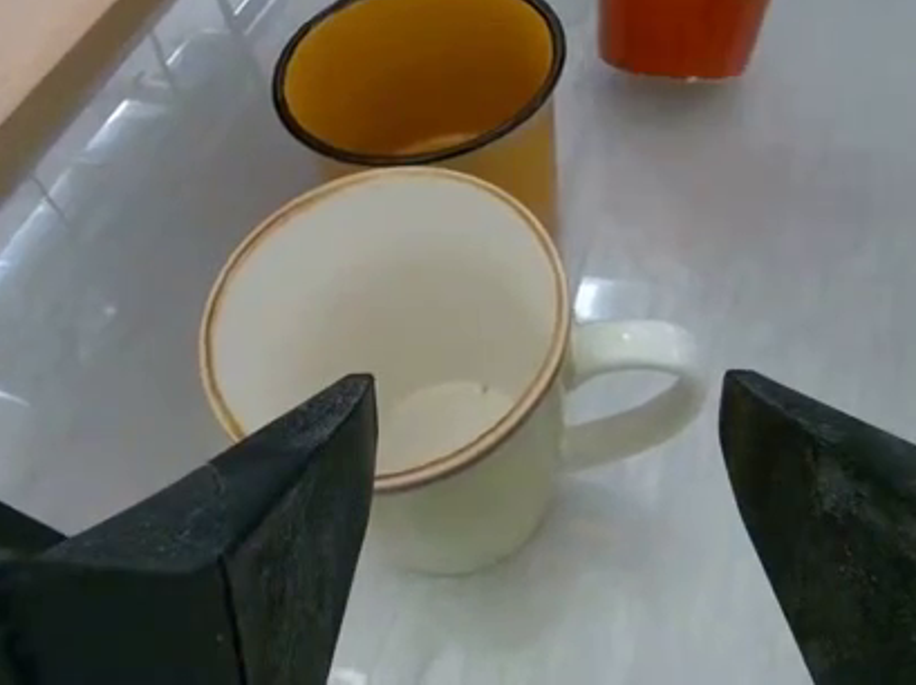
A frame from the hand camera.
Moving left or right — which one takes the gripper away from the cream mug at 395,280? right
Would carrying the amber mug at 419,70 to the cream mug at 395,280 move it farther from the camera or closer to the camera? closer
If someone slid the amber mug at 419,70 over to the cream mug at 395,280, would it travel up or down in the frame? down
